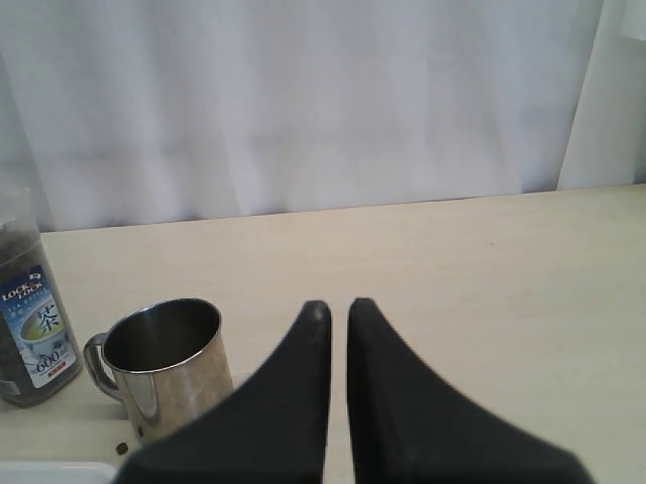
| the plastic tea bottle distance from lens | 40.0 cm |
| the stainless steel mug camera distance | 40.0 cm |
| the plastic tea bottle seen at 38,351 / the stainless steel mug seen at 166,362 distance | 10.1 cm |
